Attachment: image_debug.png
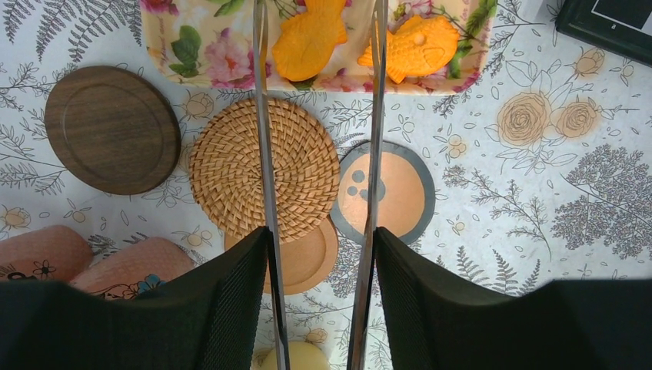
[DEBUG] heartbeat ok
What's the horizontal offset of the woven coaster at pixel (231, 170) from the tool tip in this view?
left 0.066 meters

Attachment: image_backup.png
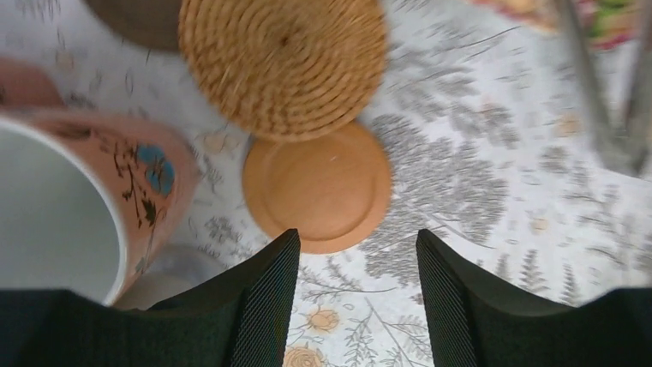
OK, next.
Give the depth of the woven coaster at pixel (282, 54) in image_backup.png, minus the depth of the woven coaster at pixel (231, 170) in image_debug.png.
-0.037 meters

